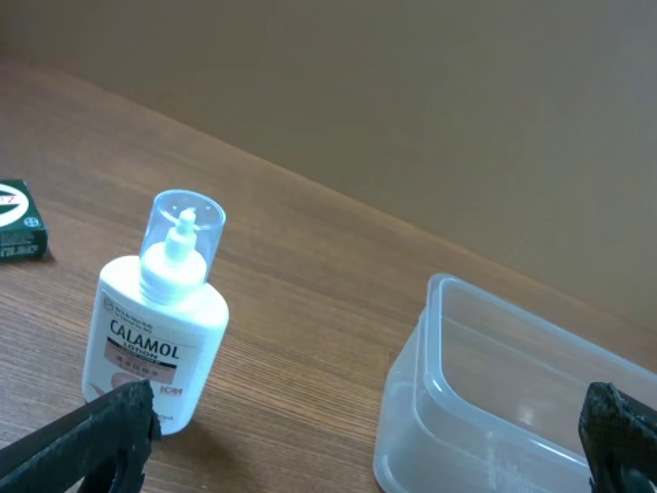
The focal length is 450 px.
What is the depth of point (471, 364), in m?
0.364
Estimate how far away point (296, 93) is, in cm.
55.5
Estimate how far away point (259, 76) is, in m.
0.545
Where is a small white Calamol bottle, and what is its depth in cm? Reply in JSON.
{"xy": [160, 312], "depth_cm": 19.3}
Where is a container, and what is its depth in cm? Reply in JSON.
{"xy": [493, 374], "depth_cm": 36.7}
